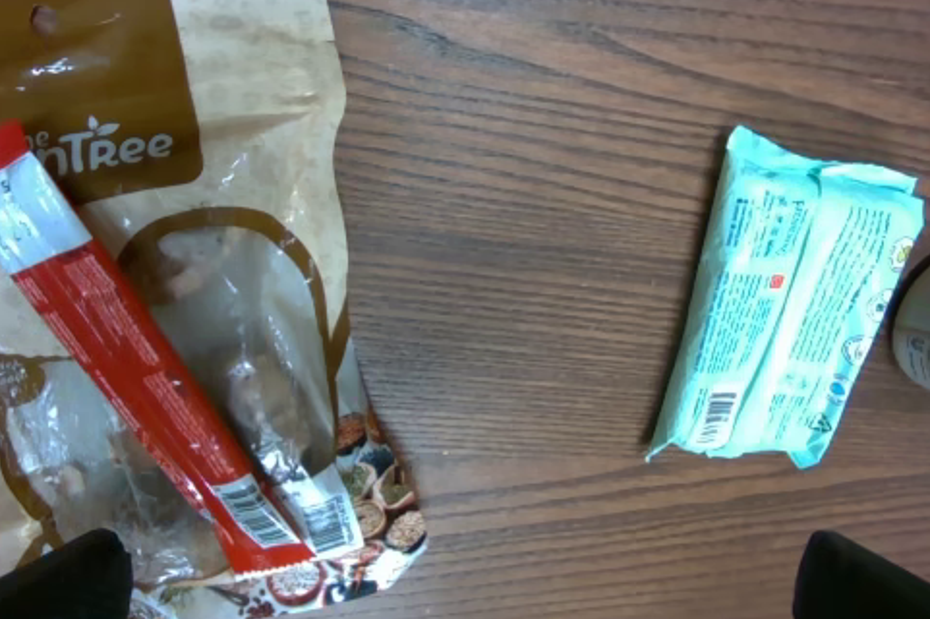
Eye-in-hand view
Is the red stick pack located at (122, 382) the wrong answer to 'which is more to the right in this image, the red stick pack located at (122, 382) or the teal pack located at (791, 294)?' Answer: Yes
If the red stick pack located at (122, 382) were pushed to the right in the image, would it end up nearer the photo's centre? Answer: Yes
